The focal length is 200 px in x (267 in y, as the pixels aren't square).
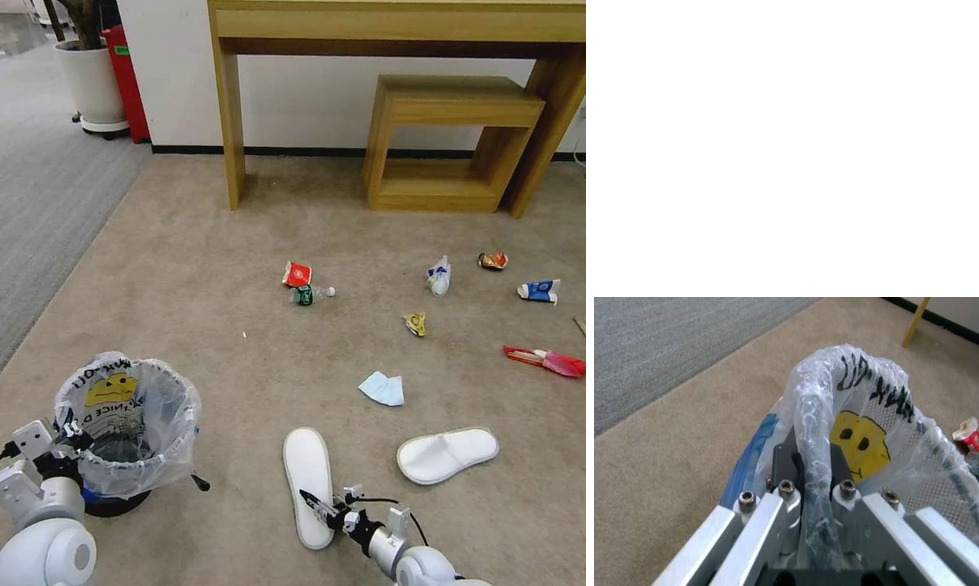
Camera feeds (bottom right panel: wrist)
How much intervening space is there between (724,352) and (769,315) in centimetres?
37.6

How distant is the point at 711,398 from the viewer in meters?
0.570

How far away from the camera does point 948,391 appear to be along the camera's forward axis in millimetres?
889

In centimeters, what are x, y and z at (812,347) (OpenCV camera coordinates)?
(11.3, -31.5, 86.1)

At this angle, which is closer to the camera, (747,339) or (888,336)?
(747,339)

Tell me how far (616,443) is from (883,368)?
54.6cm

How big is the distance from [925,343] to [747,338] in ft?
3.517

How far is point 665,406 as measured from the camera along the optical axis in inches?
20.51

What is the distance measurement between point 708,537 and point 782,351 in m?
0.787

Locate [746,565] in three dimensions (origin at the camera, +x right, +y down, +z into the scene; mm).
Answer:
(-13, 29, 61)

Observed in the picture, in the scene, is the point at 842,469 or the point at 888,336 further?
the point at 888,336

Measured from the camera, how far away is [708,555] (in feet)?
0.216

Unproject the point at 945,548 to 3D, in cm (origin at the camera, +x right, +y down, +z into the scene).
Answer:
(5.4, 2.7, 6.5)

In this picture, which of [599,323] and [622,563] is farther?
[599,323]

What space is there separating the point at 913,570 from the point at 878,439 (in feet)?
0.574

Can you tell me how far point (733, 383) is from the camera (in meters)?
0.628

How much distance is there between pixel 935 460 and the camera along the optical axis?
205 mm

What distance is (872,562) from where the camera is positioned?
3.08 inches

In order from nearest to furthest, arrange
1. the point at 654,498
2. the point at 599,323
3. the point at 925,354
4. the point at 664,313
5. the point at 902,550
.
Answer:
the point at 902,550, the point at 654,498, the point at 599,323, the point at 664,313, the point at 925,354

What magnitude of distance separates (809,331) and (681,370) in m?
0.605

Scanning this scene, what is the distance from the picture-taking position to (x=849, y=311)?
1221 mm

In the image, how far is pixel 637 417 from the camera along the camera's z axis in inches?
19.08

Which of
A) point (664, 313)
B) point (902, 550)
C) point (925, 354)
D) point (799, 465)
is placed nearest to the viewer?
point (902, 550)
